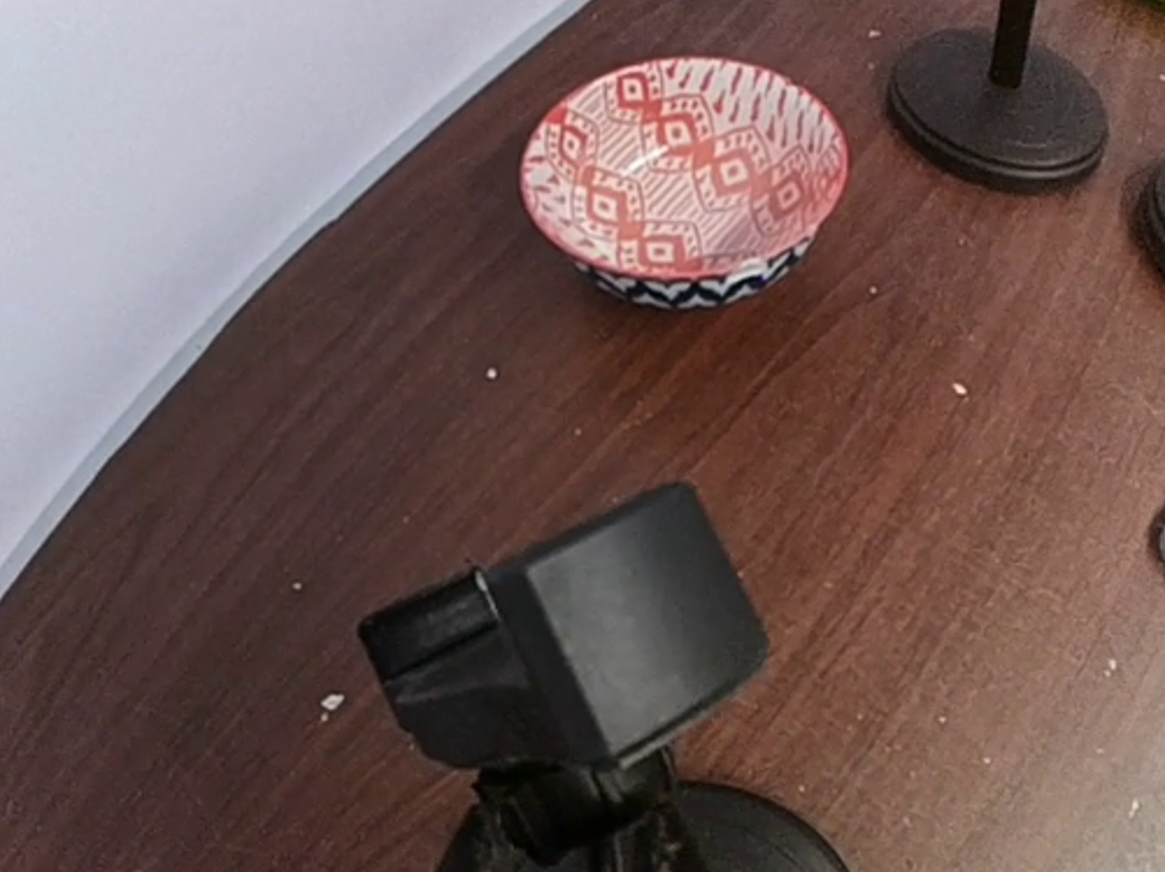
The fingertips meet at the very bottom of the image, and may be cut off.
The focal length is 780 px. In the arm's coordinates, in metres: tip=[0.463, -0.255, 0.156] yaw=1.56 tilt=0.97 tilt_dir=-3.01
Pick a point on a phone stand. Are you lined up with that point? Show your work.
Phone stand: at (552, 670)
Where the gripper would land if lowered straight down: (572, 842)
Gap right in the picture ≈ 0.005 m (as if seen from straight overhead; perspective puts the point's pixel left of the landing spot)
Gap up in the picture ≈ 0.015 m
Picture right, in the arm's axes = (cos(yaw), sin(yaw)) = (cos(1.56), sin(1.56)) = (0.011, 1.000)
Picture up, in the arm's axes = (-sin(yaw), cos(yaw)) = (-1.000, 0.011)
Move = gap right × picture right + gap up × picture up = 0.005 × (0.011, 1.000) + 0.015 × (-1.000, 0.011) = (-0.015, 0.005) m
Target = tip + move = (0.463, -0.255) + (-0.015, 0.005) = (0.448, -0.250) m
Length of the move = √((-0.015)² + 0.005²) = 0.016 m
Lined up (within 0.02 m)? 0.016 < 0.02, so yes
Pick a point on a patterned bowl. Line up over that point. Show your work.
Patterned bowl: at (687, 180)
Where the gripper would land if lowered straight down: (572, 842)
Gap right in the picture ≈ 0.023 m
Gap up in the picture ≈ 0.252 m
Picture right, in the arm's axes = (cos(yaw), sin(yaw)) = (cos(1.56), sin(1.56)) = (0.011, 1.000)
Picture up, in the arm's axes = (-sin(yaw), cos(yaw)) = (-1.000, 0.011)
Move = gap right × picture right + gap up × picture up = 0.023 × (0.011, 1.000) + 0.252 × (-1.000, 0.011) = (-0.252, 0.026) m
Target = tip + move = (0.463, -0.255) + (-0.252, 0.026) = (0.211, -0.229) m
Length of the move = √((-0.252)² + 0.026²) = 0.253 m
Lined up before the move (within 0.02 m)? 0.253 ≥ 0.02, so no
